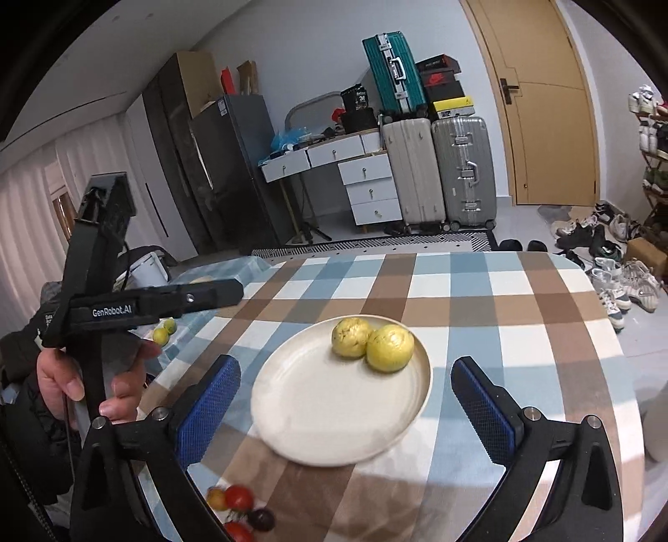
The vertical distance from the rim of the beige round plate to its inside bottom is 2.2 centimetres.
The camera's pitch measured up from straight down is 64 degrees.
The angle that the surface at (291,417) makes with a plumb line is 86 degrees.
